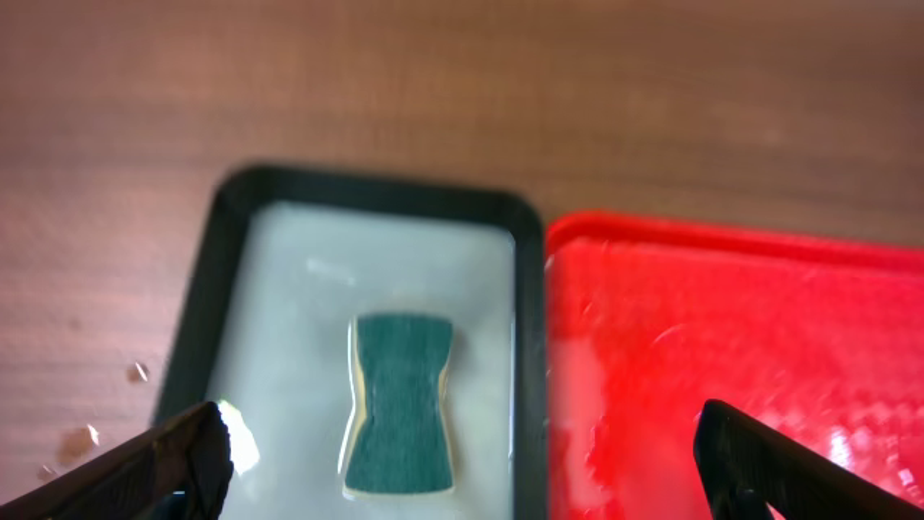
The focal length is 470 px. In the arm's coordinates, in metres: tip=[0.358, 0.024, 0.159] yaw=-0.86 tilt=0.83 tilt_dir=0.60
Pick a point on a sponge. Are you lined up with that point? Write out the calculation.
Sponge: at (402, 341)
Where the gripper would land, going straight down: (424, 434)
Offset right in the picture ≈ -0.013 m
Offset up in the picture ≈ 0.046 m
Picture right, in the arm's axes = (cos(yaw), sin(yaw)) = (cos(-0.86), sin(-0.86)) = (0.652, -0.758)
Picture up, in the arm's axes = (-sin(yaw), cos(yaw)) = (0.758, 0.652)
Move = offset right × picture right + offset up × picture up = -0.013 × (0.652, -0.758) + 0.046 × (0.758, 0.652) = (0.026, 0.040) m
Goal = tip + move = (0.358, 0.024) + (0.026, 0.040) = (0.384, 0.064) m
Length of the move = √(0.026² + 0.040²) = 0.048 m
Lined up (within 0.02 m)? 0.048 ≥ 0.02, so no
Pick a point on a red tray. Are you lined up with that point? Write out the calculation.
Red tray: at (758, 319)
Where the gripper would land, going straight down: (424, 434)
Offset right in the picture ≈ 0.224 m
Offset up in the picture ≈ 0.073 m
Picture right, in the arm's axes = (cos(yaw), sin(yaw)) = (cos(-0.86), sin(-0.86)) = (0.652, -0.758)
Picture up, in the arm's axes = (-sin(yaw), cos(yaw)) = (0.758, 0.652)
Move = offset right × picture right + offset up × picture up = 0.224 × (0.652, -0.758) + 0.073 × (0.758, 0.652) = (0.201, -0.122) m
Goal = tip + move = (0.358, 0.024) + (0.201, -0.122) = (0.559, -0.098) m
Length of the move = √(0.201² + (-0.122)²) = 0.235 m
Lined up (within 0.02 m)? 0.235 ≥ 0.02, so no
